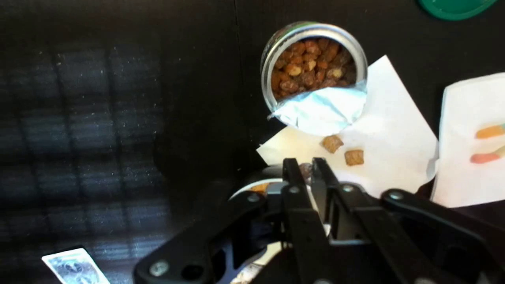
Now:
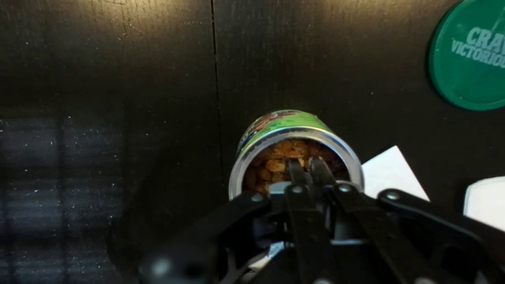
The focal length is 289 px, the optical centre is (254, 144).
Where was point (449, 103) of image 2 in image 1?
[430, 15]
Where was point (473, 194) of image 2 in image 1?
[449, 95]
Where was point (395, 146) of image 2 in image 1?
[385, 56]
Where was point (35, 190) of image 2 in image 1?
[92, 113]
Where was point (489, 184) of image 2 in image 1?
[462, 85]
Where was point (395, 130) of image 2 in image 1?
[385, 43]
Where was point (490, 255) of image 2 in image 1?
on the gripper
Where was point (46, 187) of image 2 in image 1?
[101, 110]
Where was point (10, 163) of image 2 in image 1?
[69, 91]
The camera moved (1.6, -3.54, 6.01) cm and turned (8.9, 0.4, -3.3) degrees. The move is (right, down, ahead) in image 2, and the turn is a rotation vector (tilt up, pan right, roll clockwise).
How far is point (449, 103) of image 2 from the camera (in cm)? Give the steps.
Same point in image 1: (430, 15)
Lens distortion: small
Without the rotation = (430, 15) rotated by (-8.9, -0.4, 3.3) degrees = (424, 76)
Disparity in y = 76 - 103 = -27 px
Pixels from centre = 76 - 144 = -68 px
Depth = (focal length × move down - pixels from centre × move ahead) / disparity = (289 × (-3.54) - (-68) × 6.01) / (-27) = (-1023.06 - (-408.68)) / (-27) = -614.38 / (-27) = 22.8 cm
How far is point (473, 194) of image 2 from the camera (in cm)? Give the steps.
Same point in image 1: (449, 95)
Lens distortion: small
Without the rotation = (449, 95) rotated by (-8.9, -0.4, 3.3) degrees = (445, 151)
Disparity in y = 151 - 194 = -43 px
Pixels from centre = 151 - 144 = 7 px
Depth = (focal length × move down - pixels from centre × move ahead) / disparity = (289 × (-3.54) - 7 × 6.01) / (-43) = (-1023.06 - 42.07) / (-43) = -1065.13 / (-43) = 24.8 cm
